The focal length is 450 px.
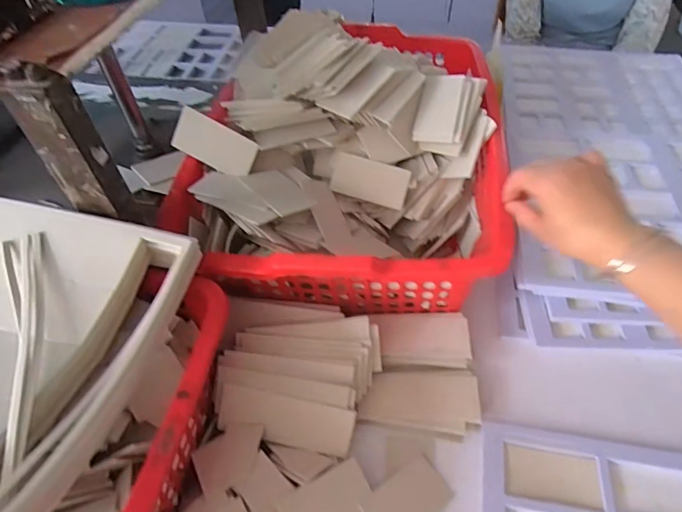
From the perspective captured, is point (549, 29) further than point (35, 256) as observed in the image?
Yes

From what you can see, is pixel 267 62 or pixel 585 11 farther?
pixel 585 11

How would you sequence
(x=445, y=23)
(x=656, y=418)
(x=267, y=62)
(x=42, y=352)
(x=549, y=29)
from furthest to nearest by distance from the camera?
(x=445, y=23), (x=549, y=29), (x=267, y=62), (x=656, y=418), (x=42, y=352)

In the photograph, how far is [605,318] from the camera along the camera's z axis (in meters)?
0.550

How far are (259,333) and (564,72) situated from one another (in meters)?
0.913

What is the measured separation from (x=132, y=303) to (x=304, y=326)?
0.172 metres

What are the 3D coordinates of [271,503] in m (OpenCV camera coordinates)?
(-0.064, 0.233, 0.429)

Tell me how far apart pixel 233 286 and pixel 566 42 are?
44.52 inches

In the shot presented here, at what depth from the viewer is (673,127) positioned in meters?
0.815

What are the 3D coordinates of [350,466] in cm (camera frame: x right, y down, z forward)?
(1.1, 21.6, 46.0)

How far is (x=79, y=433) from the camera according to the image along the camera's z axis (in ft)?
1.109

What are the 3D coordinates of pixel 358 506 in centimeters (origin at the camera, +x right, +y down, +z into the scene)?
(1.9, 24.5, 43.7)

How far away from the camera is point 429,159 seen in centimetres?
60.5

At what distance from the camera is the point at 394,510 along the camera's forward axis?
0.443 m

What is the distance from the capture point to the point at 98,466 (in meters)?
0.361

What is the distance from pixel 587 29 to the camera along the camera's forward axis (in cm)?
111.3

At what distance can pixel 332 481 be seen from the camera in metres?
0.448

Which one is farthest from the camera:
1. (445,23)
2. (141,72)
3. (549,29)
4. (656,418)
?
(445,23)

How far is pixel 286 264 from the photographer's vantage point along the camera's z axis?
442 mm

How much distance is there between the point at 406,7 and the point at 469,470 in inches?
79.65

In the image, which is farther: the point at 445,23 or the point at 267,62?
the point at 445,23

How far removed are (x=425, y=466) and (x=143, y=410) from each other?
11.31 inches

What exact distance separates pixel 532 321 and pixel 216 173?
0.441m
